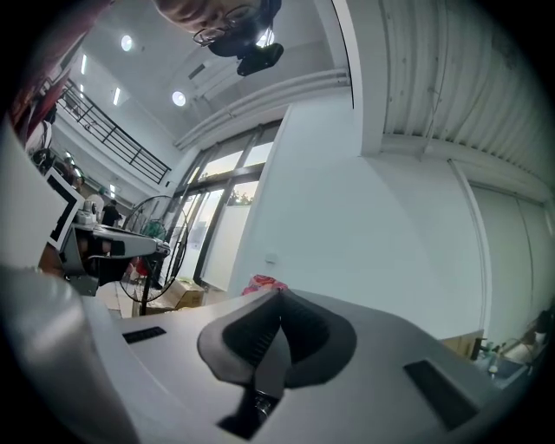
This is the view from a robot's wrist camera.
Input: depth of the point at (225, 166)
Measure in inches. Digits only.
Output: 118.8
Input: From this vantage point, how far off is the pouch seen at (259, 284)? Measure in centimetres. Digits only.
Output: 64.3
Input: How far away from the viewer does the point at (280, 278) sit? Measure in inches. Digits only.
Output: 43.5
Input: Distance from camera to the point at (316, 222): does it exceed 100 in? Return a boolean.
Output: false
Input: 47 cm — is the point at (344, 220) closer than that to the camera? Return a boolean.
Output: false
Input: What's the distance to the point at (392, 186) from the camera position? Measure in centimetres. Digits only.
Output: 104.5
